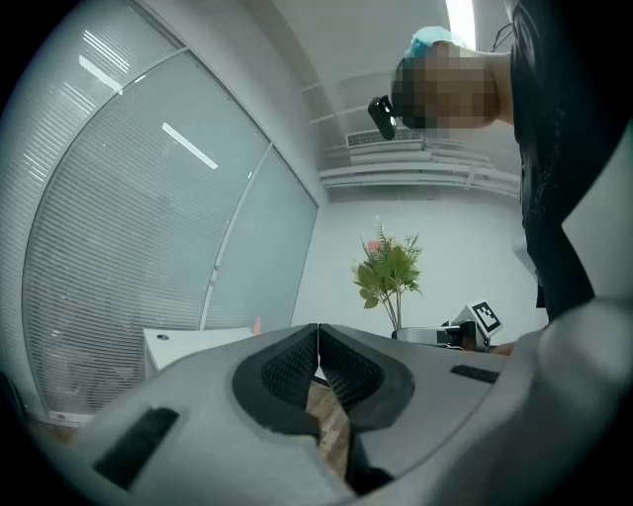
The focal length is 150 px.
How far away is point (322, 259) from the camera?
6.036ft

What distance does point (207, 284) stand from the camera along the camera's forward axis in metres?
0.84

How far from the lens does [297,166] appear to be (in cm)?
150.3

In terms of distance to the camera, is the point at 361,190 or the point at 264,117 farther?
the point at 361,190

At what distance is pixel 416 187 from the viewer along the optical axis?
1.82 m

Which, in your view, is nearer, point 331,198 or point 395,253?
point 395,253

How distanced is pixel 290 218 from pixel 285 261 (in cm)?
45.0

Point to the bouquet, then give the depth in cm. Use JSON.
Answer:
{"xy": [389, 273], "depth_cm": 23.0}

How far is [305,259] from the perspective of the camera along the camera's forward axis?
1857 mm

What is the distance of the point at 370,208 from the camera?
6.421 ft

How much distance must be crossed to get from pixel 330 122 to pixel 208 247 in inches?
80.89

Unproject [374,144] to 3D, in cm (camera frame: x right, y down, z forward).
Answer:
(65.0, -120.3, 140.9)

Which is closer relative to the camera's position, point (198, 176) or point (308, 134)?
point (198, 176)

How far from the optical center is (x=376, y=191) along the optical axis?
6.684ft

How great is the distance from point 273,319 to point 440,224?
2.23 metres

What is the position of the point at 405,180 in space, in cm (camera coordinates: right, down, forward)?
(108.8, -87.7, 158.0)

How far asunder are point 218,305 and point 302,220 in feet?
4.04

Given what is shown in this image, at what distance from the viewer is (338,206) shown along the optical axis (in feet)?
7.00
